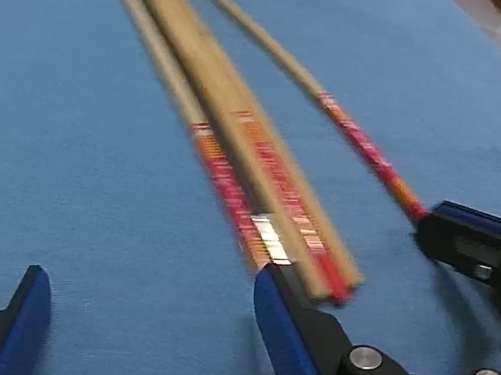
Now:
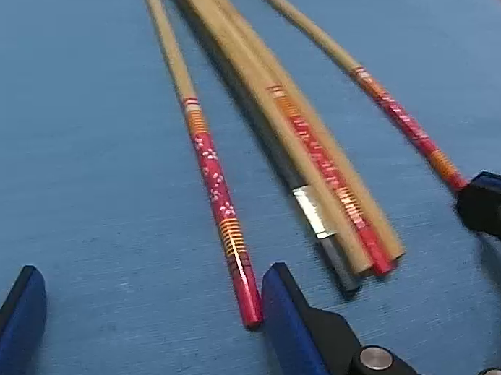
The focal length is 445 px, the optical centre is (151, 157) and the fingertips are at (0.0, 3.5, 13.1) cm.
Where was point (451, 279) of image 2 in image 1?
[406, 308]
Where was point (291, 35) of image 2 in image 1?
[260, 59]
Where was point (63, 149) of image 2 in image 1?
[46, 161]
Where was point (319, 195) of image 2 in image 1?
[281, 222]
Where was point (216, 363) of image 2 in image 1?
[199, 374]
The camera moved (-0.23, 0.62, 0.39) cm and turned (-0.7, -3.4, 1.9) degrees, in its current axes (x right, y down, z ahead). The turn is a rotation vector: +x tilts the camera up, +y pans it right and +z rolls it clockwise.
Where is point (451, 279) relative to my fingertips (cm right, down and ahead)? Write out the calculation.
Match in image 1: (406, 308)
Lens distortion: too large to triangulate
Depth ≈ 12.8 cm
Right of the camera ≈ 10.7 cm
Down from the camera ≈ 4.4 cm
From the fingertips = (right, down, depth) - fingertips = (10.7, 4.4, 12.8) - (0.0, 3.5, 13.1) = (10.7, 0.9, -0.3) cm
Would the fingertips close on that exact spot? no
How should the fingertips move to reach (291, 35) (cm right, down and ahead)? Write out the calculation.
Match in image 1: (260, 59)
Lens distortion: too large to triangulate
Depth ≈ 21.0 cm
Right of the camera ≈ 7.1 cm
Down from the camera ≈ -6.2 cm
From the fingertips = (right, down, depth) - fingertips = (7.1, -6.2, 21.0) - (0.0, 3.5, 13.1) = (7.1, -9.7, 7.9) cm
Would the fingertips close on that exact spot? no
